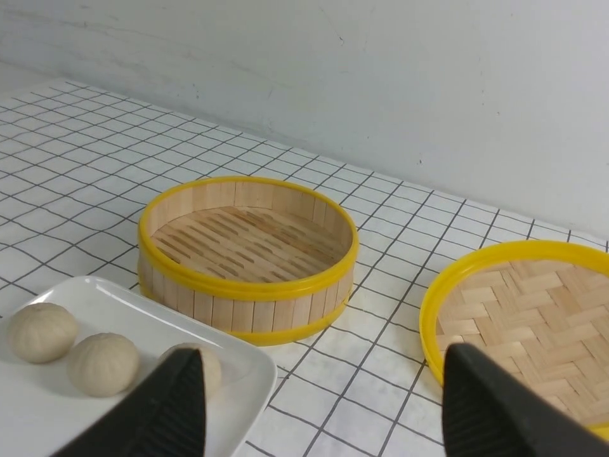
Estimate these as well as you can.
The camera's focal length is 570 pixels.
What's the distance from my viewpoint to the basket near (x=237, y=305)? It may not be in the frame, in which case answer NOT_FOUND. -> 49.5 centimeters
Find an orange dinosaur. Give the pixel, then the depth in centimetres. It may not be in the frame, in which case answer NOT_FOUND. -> NOT_FOUND
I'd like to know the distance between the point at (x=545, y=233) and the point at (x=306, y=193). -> 33.1 centimeters
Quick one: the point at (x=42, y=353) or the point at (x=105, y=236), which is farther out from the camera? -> The point at (x=105, y=236)
